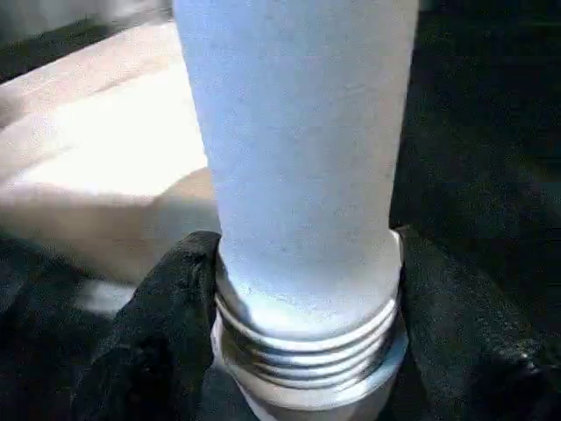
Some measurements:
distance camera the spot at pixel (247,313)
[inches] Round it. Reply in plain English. From the lens, the spot at pixel (247,313) is about 3 inches away.
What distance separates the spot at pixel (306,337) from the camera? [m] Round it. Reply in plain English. From where the picture was taken, the spot at pixel (306,337) is about 0.08 meters away.
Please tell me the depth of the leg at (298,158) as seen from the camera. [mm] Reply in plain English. The leg at (298,158) has a depth from the camera of 62 millimeters.
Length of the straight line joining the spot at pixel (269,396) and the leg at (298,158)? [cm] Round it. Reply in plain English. The estimated distance from the leg at (298,158) to the spot at pixel (269,396) is 6 centimeters.
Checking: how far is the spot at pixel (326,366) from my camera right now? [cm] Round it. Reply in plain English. Along the camera's viewing axis, the spot at pixel (326,366) is 8 centimeters out.
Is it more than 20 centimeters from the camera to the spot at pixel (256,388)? no
